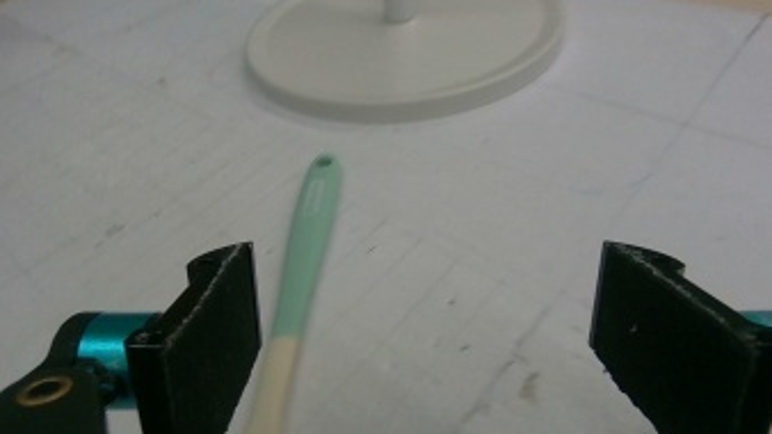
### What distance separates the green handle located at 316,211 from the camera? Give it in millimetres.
222 millimetres

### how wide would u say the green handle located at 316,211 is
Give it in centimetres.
1.5 centimetres

